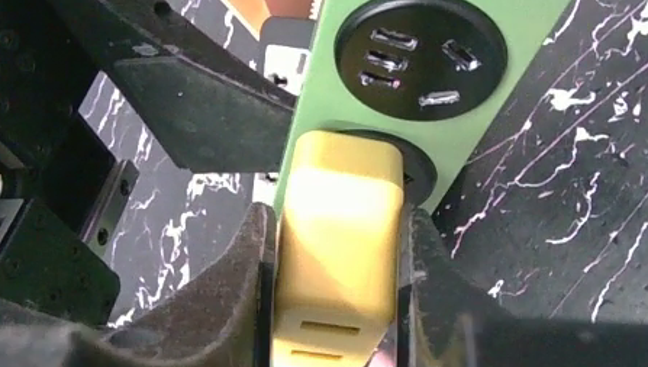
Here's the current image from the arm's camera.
If you stretched a string from the spot at (524, 0) straight to the spot at (345, 57), how long would it be?
approx 0.038 metres
Looking at this photo, would you say the spot at (71, 105) is nearer to the camera than the spot at (622, 44)? Yes or no?
Yes
What's the length of the vector from the spot at (622, 44) to the spot at (312, 269)?
Close to 0.209 metres.
Judging from the image, how far is the spot at (499, 340) from the spot at (602, 80)?
Approximately 0.256 metres.
What's the camera depth reading for the spot at (524, 0)?
Approximately 0.114 metres.
